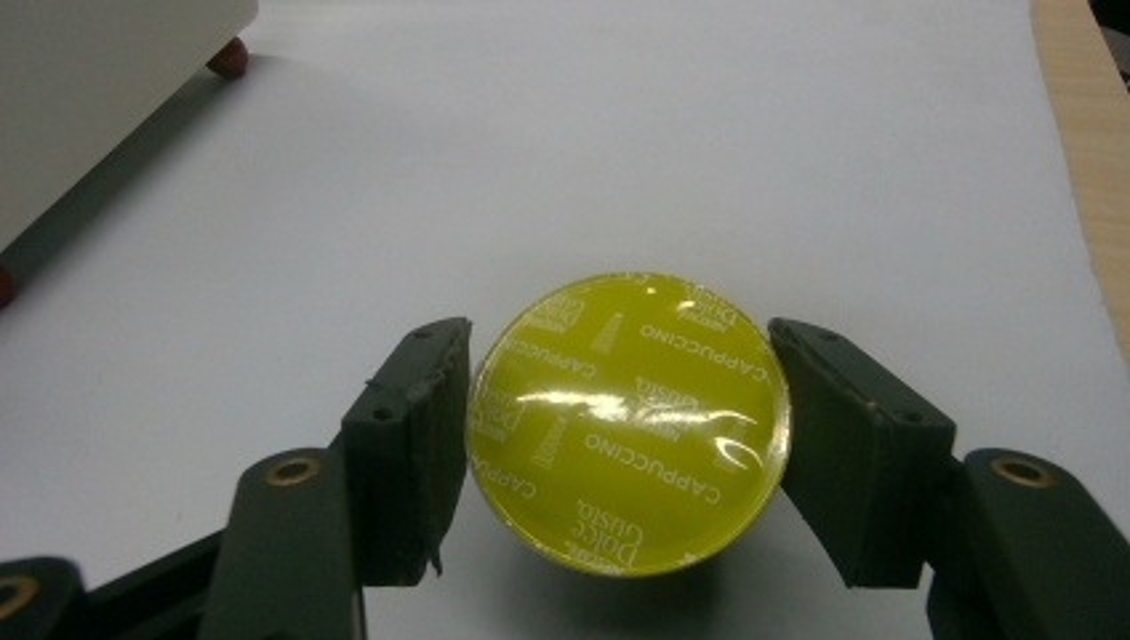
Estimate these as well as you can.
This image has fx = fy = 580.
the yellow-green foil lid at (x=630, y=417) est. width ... 46mm.
